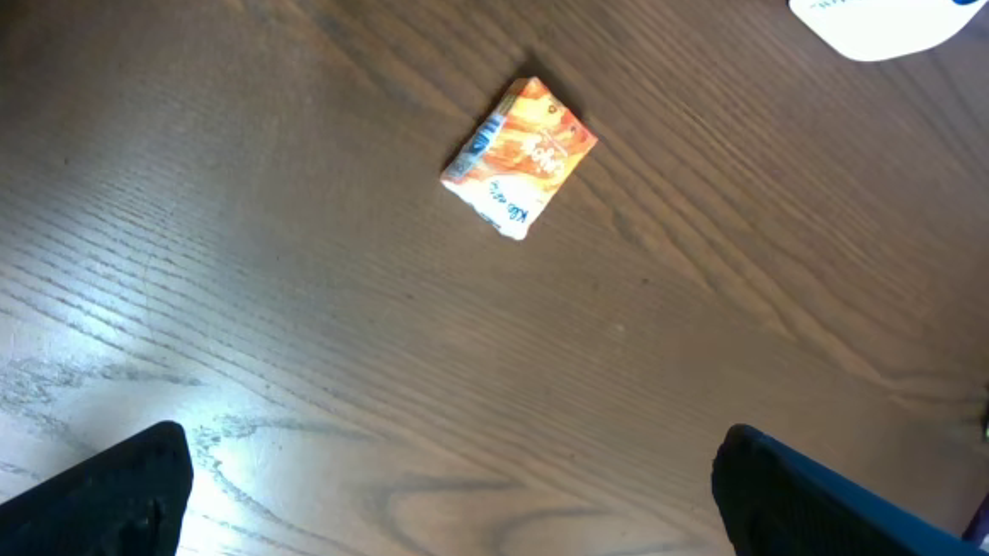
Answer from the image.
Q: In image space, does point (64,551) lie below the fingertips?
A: Yes
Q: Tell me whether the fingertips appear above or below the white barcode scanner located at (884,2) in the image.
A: Below
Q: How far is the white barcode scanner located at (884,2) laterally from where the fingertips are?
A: Right by 10.0 inches
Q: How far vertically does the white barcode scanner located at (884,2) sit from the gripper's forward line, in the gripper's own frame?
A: Up by 2.6 inches
